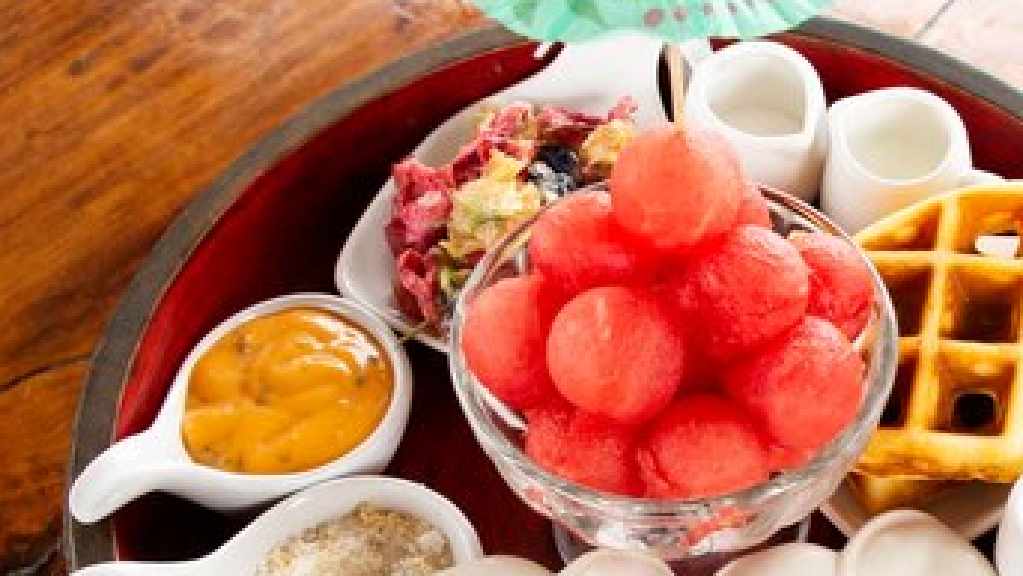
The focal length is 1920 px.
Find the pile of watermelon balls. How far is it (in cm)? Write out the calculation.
Pixel: (672, 329)
Endpoints: (460, 338), (869, 320)
Apparent size = √((869 − 460)² + (338 − 320)²) = 409 px
Actual size ≈ 12.0 cm
Depth = focal length × actual size ÷ apparent size = 1920 × 12.0 ÷ 409 = 56.3 cm
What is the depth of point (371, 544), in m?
0.642
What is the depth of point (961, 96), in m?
0.726
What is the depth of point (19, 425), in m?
0.718
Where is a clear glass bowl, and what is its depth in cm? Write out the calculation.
Pixel: (675, 517)
Endpoints: (478, 440), (872, 434)
Apparent size = √((872 − 478)² + (440 − 434)²) = 394 px
Actual size ≈ 12.1 cm
Depth = focal length × actual size ÷ apparent size = 1920 × 12.1 ÷ 394 = 59.0 cm
